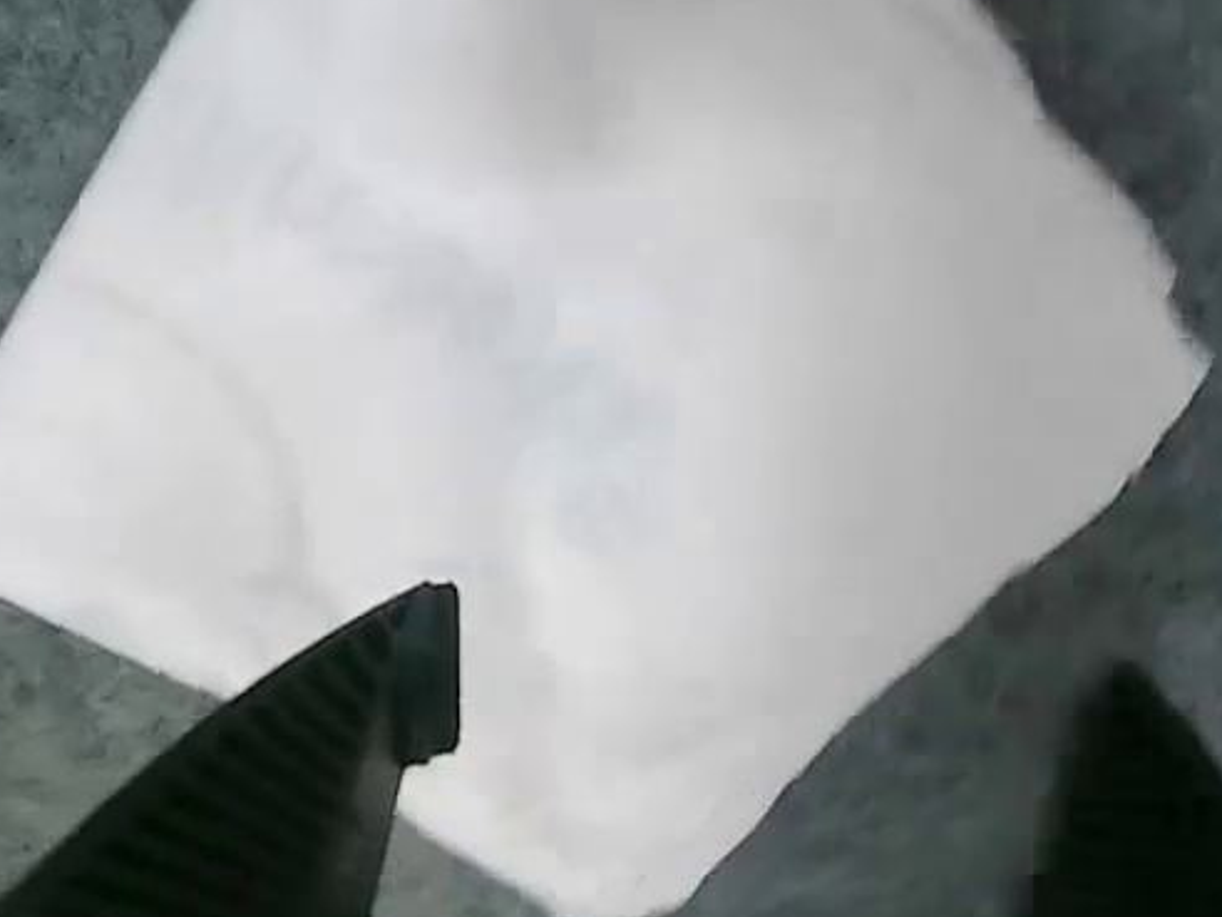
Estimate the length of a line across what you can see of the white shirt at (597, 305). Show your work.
Actual size ~ 17.4 cm
Opposite edges: (163, 59), (1042, 558)
Size in the image = sqrt((1042 - 163)**2 + (558 - 59)**2) = 1011 px
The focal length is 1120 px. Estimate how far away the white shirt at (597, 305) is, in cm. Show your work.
Depth = focal length * actual size / size in the image = 1120 * 17.4 / 1011 = 19.3 cm
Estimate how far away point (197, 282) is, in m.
0.19
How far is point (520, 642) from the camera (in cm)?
21.6
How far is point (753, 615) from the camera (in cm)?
20.8
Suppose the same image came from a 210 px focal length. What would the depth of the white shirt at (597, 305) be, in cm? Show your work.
Depth = focal length * actual size / size in the image = 210 * 17.4 / 1011 = 3.6 cm
